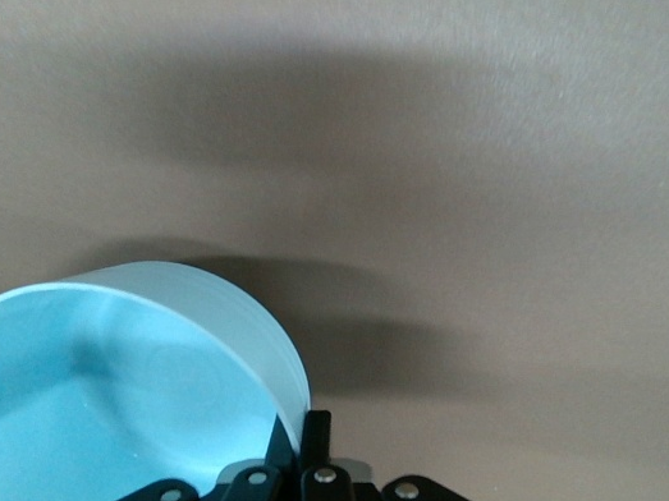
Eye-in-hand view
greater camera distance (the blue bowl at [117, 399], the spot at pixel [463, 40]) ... blue bowl at [117, 399]
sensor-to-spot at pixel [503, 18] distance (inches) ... 5.8
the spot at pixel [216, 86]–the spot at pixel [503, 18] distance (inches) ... 3.6
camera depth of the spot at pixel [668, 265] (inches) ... 6.5
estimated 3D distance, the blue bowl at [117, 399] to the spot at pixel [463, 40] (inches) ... 6.9
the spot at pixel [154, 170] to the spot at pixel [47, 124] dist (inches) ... 1.6
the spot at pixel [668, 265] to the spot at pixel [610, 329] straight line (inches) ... 1.1
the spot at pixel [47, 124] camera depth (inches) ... 6.8
